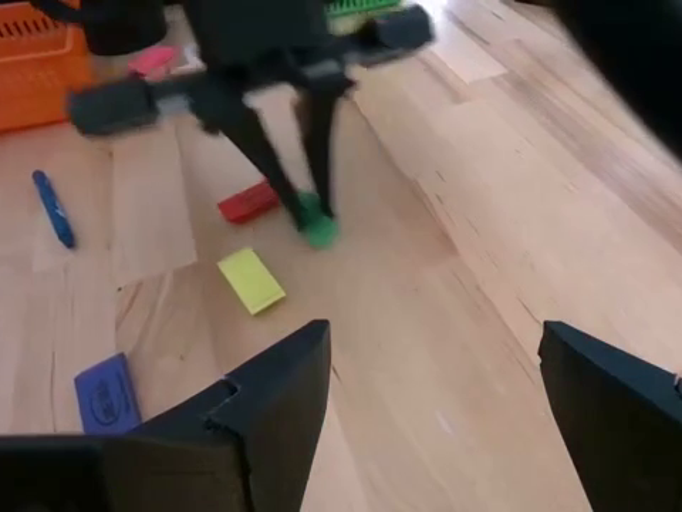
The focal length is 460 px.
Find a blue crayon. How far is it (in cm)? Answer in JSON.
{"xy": [46, 189], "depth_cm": 30.7}
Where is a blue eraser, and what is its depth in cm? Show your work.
Position in the image: (108, 406)
Endpoints: (79, 404), (132, 390)
Apparent size = sqrt((132 - 79)**2 + (404 - 390)**2) = 55 px
Actual size ~ 2.4 cm
Distance from the camera = focal length * actual size / apparent size = 460 * 2.4 / 55 = 20.1 cm
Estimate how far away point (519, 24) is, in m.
0.449
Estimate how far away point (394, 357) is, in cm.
22.0
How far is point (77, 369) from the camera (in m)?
0.223
